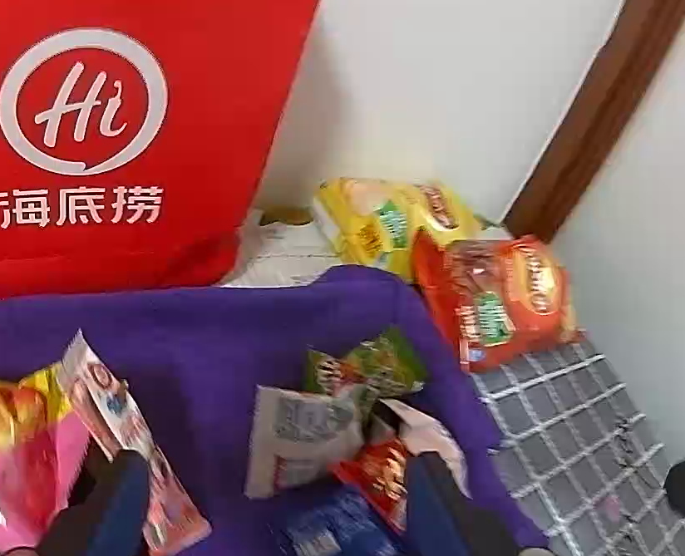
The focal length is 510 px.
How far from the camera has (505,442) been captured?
1.191ft

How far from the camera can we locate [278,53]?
0.24 metres

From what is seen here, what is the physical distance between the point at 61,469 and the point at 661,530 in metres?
0.47

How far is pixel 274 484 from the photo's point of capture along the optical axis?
26.5cm

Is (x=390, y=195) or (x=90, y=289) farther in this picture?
(x=390, y=195)

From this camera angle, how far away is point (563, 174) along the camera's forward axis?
2.095 feet

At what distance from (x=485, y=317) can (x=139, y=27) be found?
12.49 inches

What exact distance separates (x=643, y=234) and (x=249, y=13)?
561 millimetres

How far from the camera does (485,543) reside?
0.08 meters

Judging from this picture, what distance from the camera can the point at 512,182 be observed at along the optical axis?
66.3 centimetres

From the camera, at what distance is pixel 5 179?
22.0 cm

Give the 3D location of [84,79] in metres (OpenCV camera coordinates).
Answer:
(-0.116, -0.096, 0.203)

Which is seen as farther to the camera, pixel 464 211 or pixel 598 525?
pixel 464 211

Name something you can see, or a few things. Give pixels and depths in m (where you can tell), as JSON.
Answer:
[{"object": "pink-and-white snack bar", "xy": [129, 442]}, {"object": "purple towel", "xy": [204, 351], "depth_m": 0.315}]

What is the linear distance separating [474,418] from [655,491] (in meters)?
0.25

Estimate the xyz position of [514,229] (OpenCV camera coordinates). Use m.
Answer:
(0.248, -0.072, 0.709)

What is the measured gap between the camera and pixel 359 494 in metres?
0.27

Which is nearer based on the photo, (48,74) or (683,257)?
(48,74)
